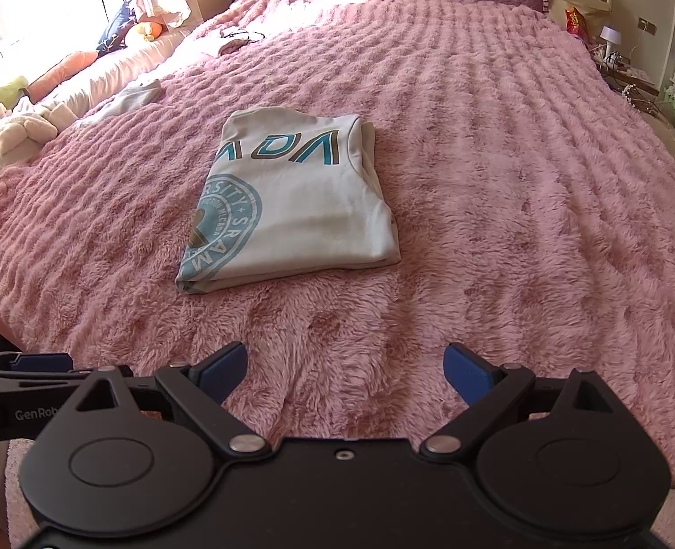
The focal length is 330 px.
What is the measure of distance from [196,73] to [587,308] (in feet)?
4.079

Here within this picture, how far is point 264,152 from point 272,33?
119.9 cm

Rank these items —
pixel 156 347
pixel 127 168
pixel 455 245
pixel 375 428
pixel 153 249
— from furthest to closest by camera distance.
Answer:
1. pixel 127 168
2. pixel 153 249
3. pixel 455 245
4. pixel 156 347
5. pixel 375 428

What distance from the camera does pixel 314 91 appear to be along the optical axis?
2.072 ft

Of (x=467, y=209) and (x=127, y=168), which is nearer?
(x=467, y=209)

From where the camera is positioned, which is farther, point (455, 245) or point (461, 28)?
point (461, 28)

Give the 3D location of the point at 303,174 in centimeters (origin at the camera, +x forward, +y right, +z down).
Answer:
(40.3, -4.3, -12.5)

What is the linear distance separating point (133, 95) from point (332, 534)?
1.179 m

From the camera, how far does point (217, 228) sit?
36.9 centimetres

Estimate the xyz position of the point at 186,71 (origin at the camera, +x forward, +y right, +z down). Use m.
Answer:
(0.957, -0.558, -0.736)

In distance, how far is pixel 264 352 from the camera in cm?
29.3

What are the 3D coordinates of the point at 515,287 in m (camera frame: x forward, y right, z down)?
(0.291, 0.174, 0.013)

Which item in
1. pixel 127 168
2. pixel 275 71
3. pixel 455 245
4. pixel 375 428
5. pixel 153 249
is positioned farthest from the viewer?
pixel 275 71

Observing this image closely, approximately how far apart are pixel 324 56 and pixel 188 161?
59.6cm

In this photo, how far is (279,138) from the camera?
467 mm

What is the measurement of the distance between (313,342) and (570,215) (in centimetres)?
33.3

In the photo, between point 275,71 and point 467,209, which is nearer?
point 467,209

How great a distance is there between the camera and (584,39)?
1054mm

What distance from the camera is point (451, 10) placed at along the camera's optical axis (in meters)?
1.174

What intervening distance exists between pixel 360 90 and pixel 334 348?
0.559 metres

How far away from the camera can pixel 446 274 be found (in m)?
0.316

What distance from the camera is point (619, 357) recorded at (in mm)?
223

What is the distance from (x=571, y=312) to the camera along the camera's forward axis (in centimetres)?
26.2
